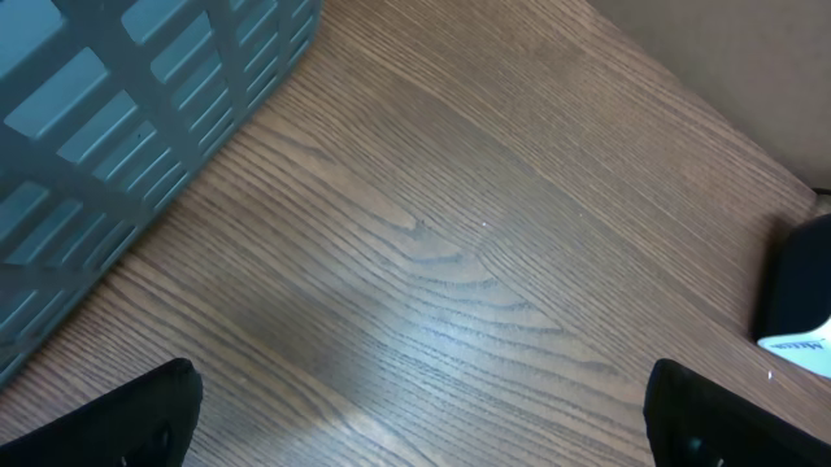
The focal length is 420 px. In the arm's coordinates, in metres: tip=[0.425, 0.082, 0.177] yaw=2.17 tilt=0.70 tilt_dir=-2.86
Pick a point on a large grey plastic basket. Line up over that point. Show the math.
Large grey plastic basket: pixel (136, 77)
Spot straight below the gripper: (341, 341)
Error right in the image ≈ -0.079 m
Error up in the image ≈ 0.085 m
Image right, in the arm's axes = (cos(yaw), sin(yaw)) = (cos(2.17), sin(2.17)) = (-0.564, 0.826)
Image up, in the arm's axes = (-sin(yaw), cos(yaw)) = (-0.826, -0.564)
Move = error right × image right + error up × image up = -0.079 × (-0.564, 0.826) + 0.085 × (-0.826, -0.564) = (-0.026, -0.113) m
Target = tip + move = (0.425, 0.082) + (-0.026, -0.113) = (0.399, -0.031) m
Length of the move = √((-0.026)² + (-0.113)²) = 0.116 m
Already lined up (within 0.02 m)? 0.116 ≥ 0.02, so no
